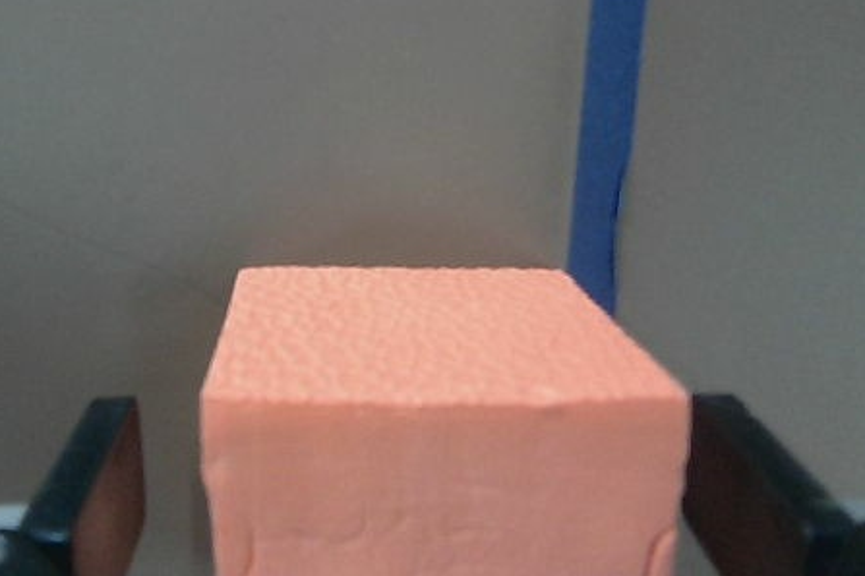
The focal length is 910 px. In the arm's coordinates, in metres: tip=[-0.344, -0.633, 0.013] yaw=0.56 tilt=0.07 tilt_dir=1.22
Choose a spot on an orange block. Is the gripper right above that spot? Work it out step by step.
Orange block: at (447, 449)
Going straight down, the gripper lands at: (409, 423)
Offset right in the image ≈ 0.000 m
Offset up in the image ≈ 0.017 m, after correcting for the viewing angle (in raw pixels, the point is below the landing spot)
Image right, in the arm's axes = (cos(yaw), sin(yaw)) = (cos(0.56), sin(0.56)) = (0.847, 0.531)
Image up, in the arm's axes = (-sin(yaw), cos(yaw)) = (-0.531, 0.847)
Move = offset right * image right + offset up * image up = 0.000 * (0.847, 0.531) + 0.017 * (-0.531, 0.847) = (-0.009, 0.014) m
New position = tip + move = (-0.344, -0.633) + (-0.009, 0.014) = (-0.353, -0.619) m
Distance to move = sqrt((-0.009)^2 + 0.014^2) = 0.017 m
Lined up (within 0.02 m)? 0.017 < 0.02, so yes
